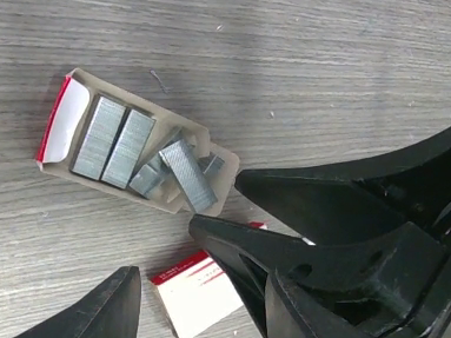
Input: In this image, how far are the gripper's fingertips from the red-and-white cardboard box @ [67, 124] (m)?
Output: About 0.089m
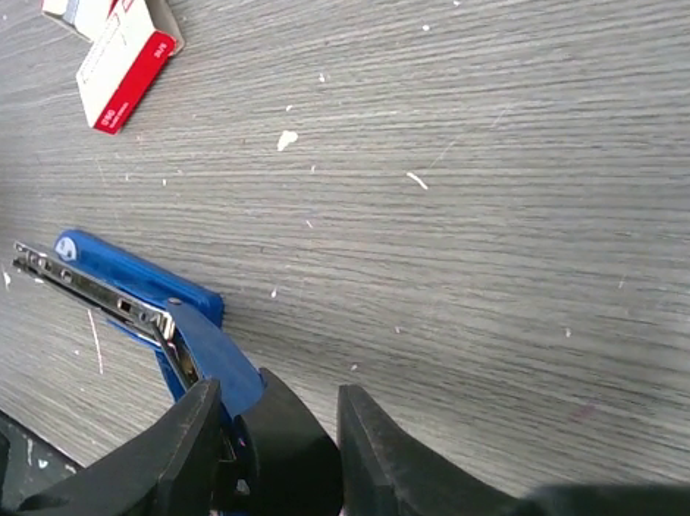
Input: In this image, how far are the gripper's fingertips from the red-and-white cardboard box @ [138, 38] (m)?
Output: About 0.208m
